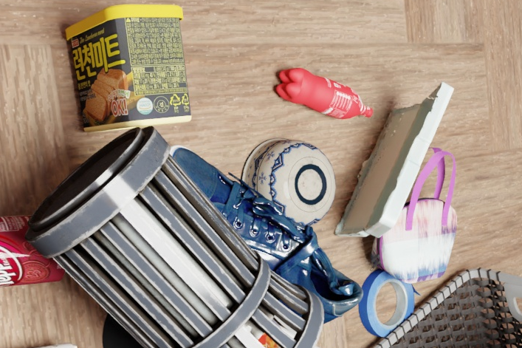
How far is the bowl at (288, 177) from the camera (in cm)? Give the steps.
Edge pixels: (254, 148), (330, 208)
Actual size ≈ 11.4 cm
Size in pixels = √((330 − 254)² + (208 − 148)²) = 97 px
Focal length ≈ 680 px
Depth = focal length × actual size / size in pixels = 680 × 11.4 / 97 = 79.9 cm
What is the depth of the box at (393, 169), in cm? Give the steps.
Edge pixels: (441, 83), (375, 236)
Actual size ≈ 20.8 cm
Size in pixels = √((441 − 375)² + (236 − 83)²) = 167 px
Depth = focal length × actual size / size in pixels = 680 × 20.8 / 167 = 84.7 cm
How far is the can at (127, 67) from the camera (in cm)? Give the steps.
Edge pixels: (127, 4), (127, 128)
Actual size ≈ 11.7 cm
Size in pixels = 128 − 4 = 124 px
Depth = focal length × actual size / size in pixels = 680 × 11.7 / 124 = 64.2 cm
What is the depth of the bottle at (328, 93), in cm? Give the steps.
Edge pixels: (278, 78), (372, 113)
Actual size ≈ 12.4 cm
Size in pixels = √((372 − 278)² + (113 − 78)²) = 100 px
Depth = focal length × actual size / size in pixels = 680 × 12.4 / 100 = 84.3 cm
